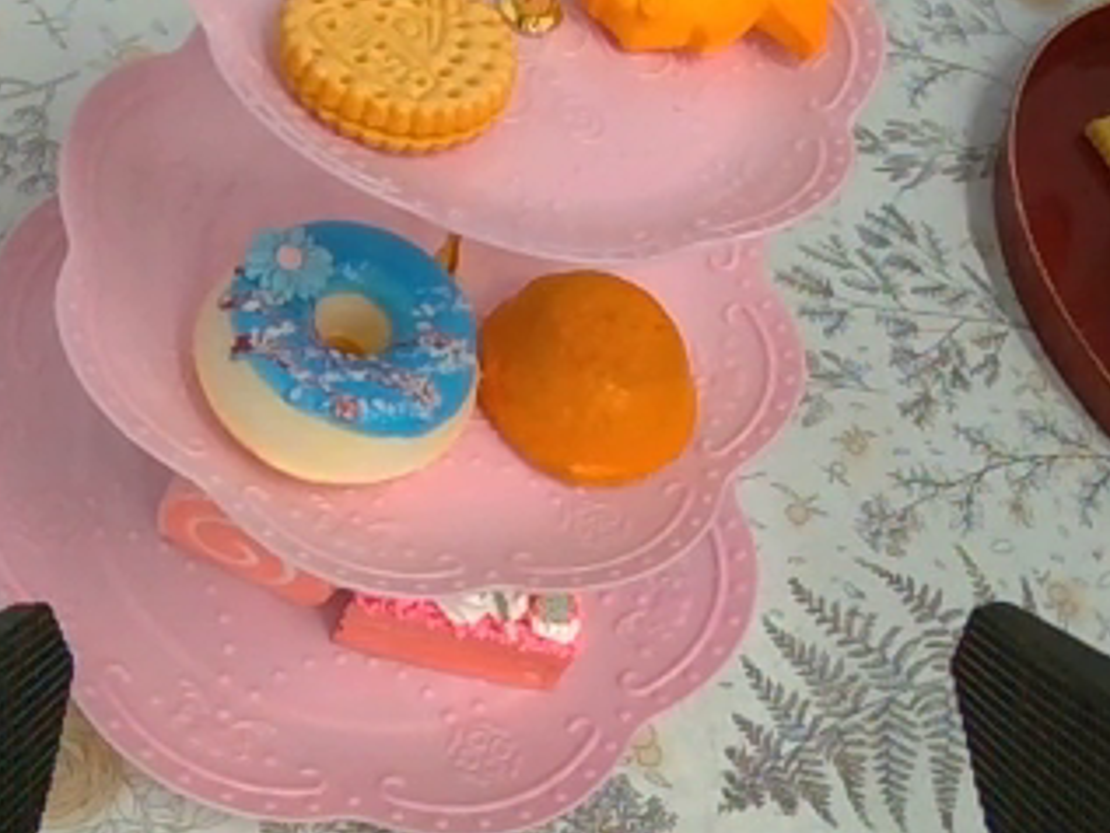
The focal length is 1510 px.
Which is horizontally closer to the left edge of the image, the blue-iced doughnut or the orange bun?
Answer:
The blue-iced doughnut
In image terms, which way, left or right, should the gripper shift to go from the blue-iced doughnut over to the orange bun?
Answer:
Right
